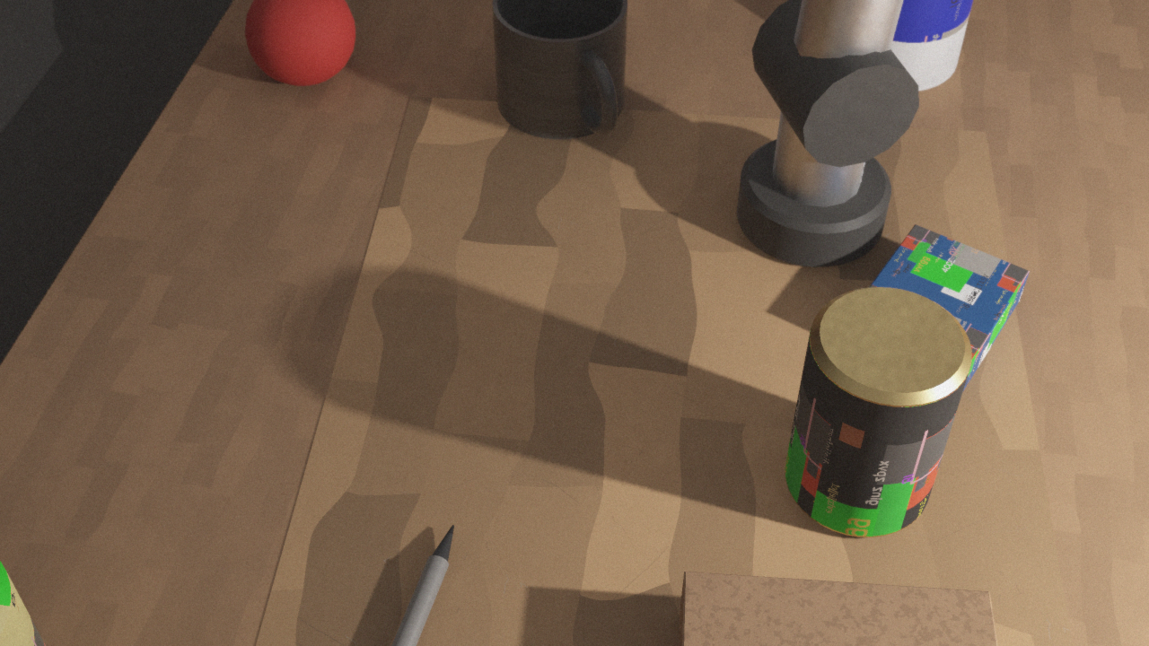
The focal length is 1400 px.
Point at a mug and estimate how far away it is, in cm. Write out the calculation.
Location: (560, 70)
Edges: (495, 69), (625, 69)
Size in the image = 625 - 495 = 130 px
Physical size ≈ 8.3 cm
Distance from the camera = focal length × physical size / size in the image = 1400 × 8.3 / 130 = 89.4 cm
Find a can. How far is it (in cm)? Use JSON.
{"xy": [875, 409], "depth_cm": 62.4}
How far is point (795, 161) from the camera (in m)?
0.800
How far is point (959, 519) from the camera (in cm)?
70.7
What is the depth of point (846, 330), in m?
0.645
